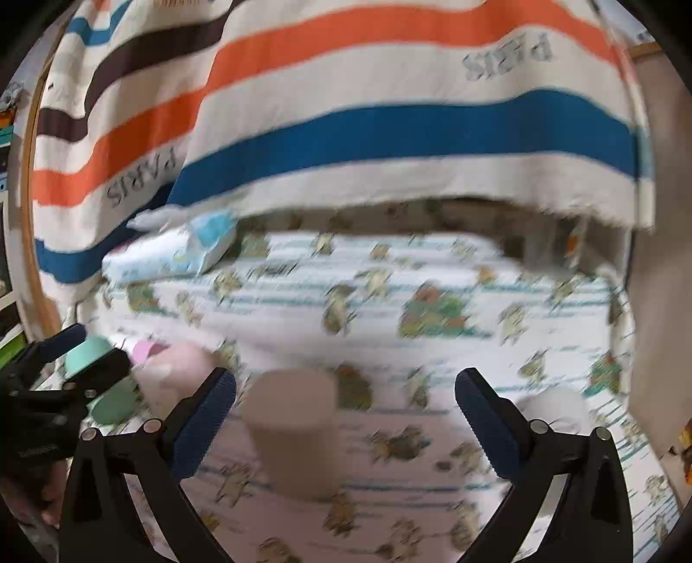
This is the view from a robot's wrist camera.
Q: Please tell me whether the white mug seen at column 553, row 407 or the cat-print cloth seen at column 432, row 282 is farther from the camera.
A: The cat-print cloth.
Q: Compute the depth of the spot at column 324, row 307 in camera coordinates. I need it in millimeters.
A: 272 millimeters.
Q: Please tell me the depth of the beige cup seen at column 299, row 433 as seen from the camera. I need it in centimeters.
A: 14.6 centimeters.
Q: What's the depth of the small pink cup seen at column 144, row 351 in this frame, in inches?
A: 11.2 inches.
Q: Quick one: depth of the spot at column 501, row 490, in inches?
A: 6.2 inches.
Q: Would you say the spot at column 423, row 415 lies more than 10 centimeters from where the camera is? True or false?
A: True.
